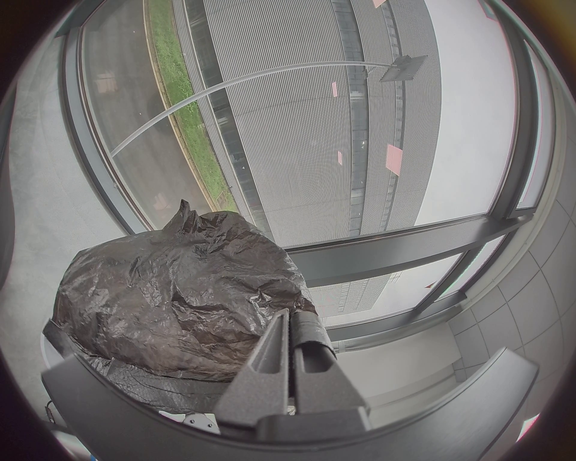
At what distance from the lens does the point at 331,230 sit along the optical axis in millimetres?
626

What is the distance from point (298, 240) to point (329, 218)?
155 mm

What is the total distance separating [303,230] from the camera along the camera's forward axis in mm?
627

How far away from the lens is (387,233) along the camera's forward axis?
0.636 m

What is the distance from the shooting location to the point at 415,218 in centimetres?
62.5

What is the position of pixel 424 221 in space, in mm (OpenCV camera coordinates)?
(679, -47, 624)

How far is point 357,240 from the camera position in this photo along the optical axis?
644mm

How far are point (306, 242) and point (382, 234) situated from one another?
1.136 feet

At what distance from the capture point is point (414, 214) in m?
0.628

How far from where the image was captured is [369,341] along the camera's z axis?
1634 mm

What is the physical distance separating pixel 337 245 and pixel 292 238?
0.644ft

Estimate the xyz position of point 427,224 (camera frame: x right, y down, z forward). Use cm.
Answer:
(70.8, -3.3, 62.8)

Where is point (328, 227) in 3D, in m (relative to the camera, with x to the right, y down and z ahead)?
(0.160, -0.015, 0.618)

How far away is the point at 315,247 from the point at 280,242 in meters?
0.149

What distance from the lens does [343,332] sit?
1.624m

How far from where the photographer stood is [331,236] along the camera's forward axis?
0.639 m

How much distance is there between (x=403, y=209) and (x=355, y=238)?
295 millimetres
